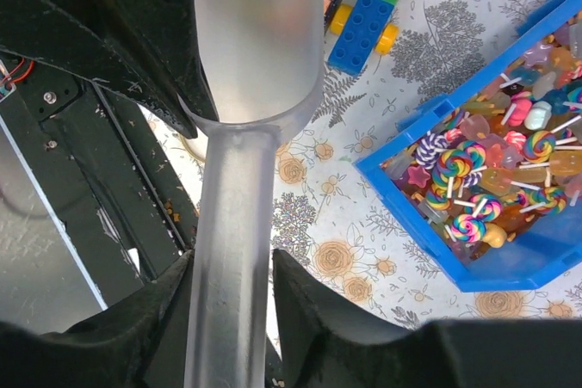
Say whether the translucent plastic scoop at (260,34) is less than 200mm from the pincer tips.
yes

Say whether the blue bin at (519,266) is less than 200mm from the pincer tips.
no

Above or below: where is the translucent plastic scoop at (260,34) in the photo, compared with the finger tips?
above

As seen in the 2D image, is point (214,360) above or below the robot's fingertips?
below

